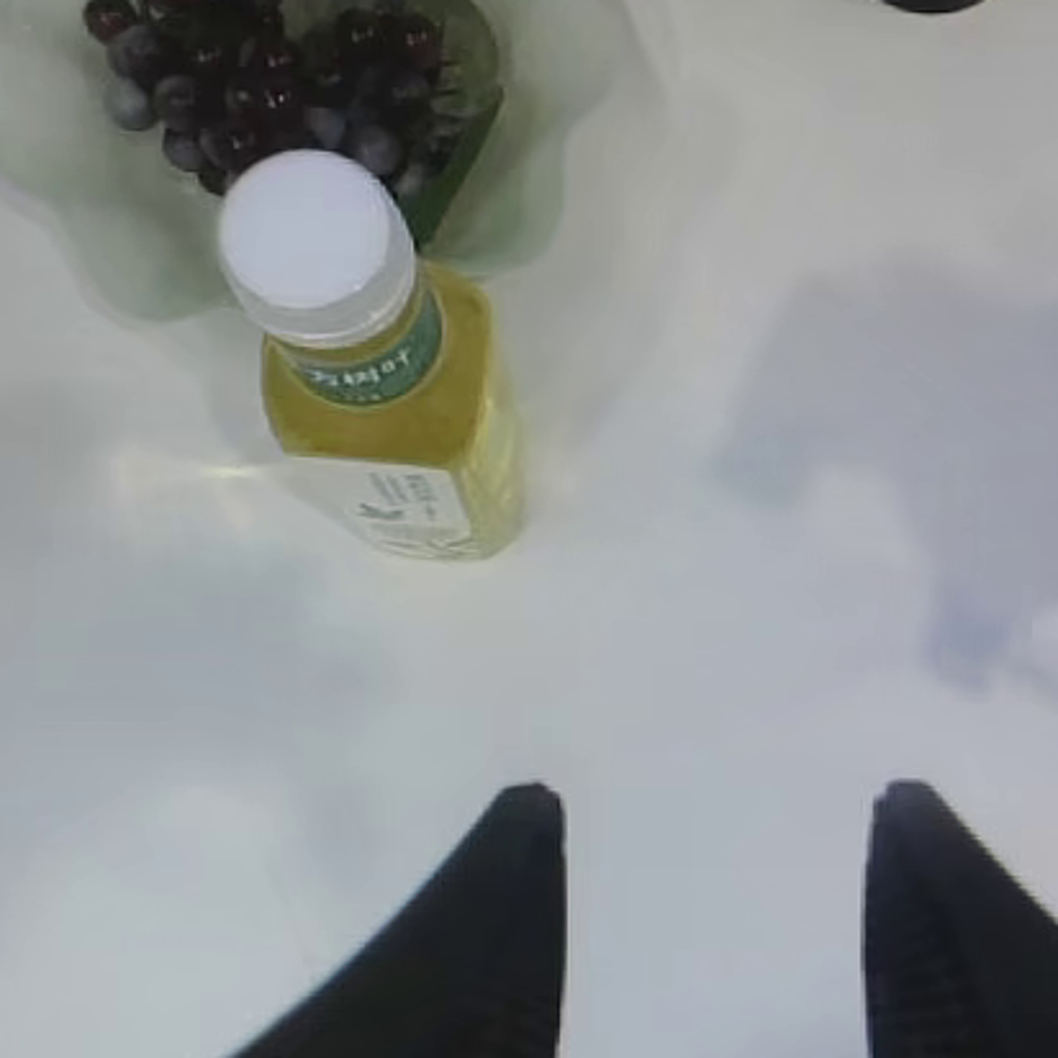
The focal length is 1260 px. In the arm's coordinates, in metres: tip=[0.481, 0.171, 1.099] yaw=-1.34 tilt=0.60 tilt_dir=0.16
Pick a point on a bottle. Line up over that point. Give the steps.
Bottle: pixel (373, 376)
Going straight down, the gripper lands at: (658, 839)
Offset right in the picture ≈ -0.073 m
Offset up in the picture ≈ 0.112 m
Picture right, in the arm's axes = (cos(yaw), sin(yaw)) = (cos(-1.34), sin(-1.34)) = (0.229, -0.973)
Picture up, in the arm's axes = (-sin(yaw), cos(yaw)) = (0.973, 0.229)
Move = offset right × picture right + offset up × picture up = -0.073 × (0.229, -0.973) + 0.112 × (0.973, 0.229) = (0.092, 0.097) m
Target = tip + move = (0.481, 0.171) + (0.092, 0.097) = (0.573, 0.268) m
Distance to move = √(0.092² + 0.097²) = 0.134 m
Already lined up (within 0.02 m)? 0.134 ≥ 0.02, so no
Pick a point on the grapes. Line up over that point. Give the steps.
Grapes: pixel (258, 68)
Going straight down, the gripper lands at: (658, 839)
Offset right in the picture ≈ -0.145 m
Offset up in the picture ≈ 0.266 m
Picture right, in the arm's axes = (cos(yaw), sin(yaw)) = (cos(-1.34), sin(-1.34)) = (0.229, -0.973)
Picture up, in the arm's axes = (-sin(yaw), cos(yaw)) = (0.973, 0.229)
Move = offset right × picture right + offset up × picture up = -0.145 × (0.229, -0.973) + 0.266 × (0.973, 0.229) = (0.226, 0.202) m
Target = tip + move = (0.481, 0.171) + (0.226, 0.202) = (0.707, 0.373) m
Distance to move = √(0.226² + 0.202²) = 0.303 m
Already lined up (within 0.02 m)? 0.303 ≥ 0.02, so no
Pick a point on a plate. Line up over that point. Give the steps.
Plate: pixel (553, 157)
Going straight down, the gripper lands at: (658, 839)
Offset right in the picture ≈ -0.041 m
Offset up in the picture ≈ 0.241 m
Picture right, in the arm's axes = (cos(yaw), sin(yaw)) = (cos(-1.34), sin(-1.34)) = (0.229, -0.973)
Picture up, in the arm's axes = (-sin(yaw), cos(yaw)) = (0.973, 0.229)
Move = offset right × picture right + offset up × picture up = -0.041 × (0.229, -0.973) + 0.241 × (0.973, 0.229) = (0.225, 0.095) m
Target = tip + move = (0.481, 0.171) + (0.225, 0.095) = (0.706, 0.266) m
Distance to move = √(0.225² + 0.095²) = 0.244 m
Already lined up (within 0.02 m)? 0.244 ≥ 0.02, so no
